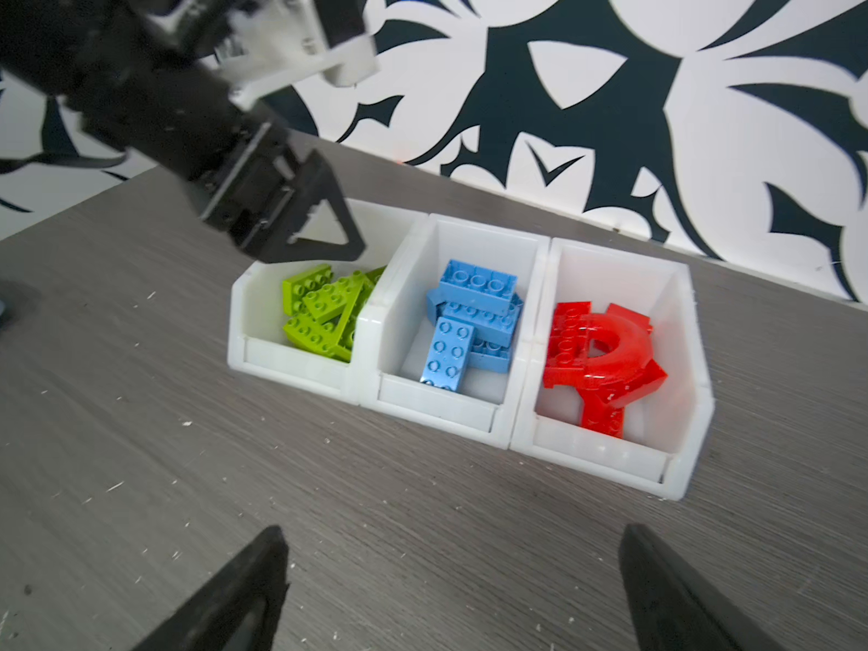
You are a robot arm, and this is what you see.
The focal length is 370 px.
approach-axis distance from the gripper tips to the translucent red arch seen at (632,341) (cm): 19.4
the translucent red arch seen at (632,341) lateral offset from jaws (cm; positive means right): 14.1
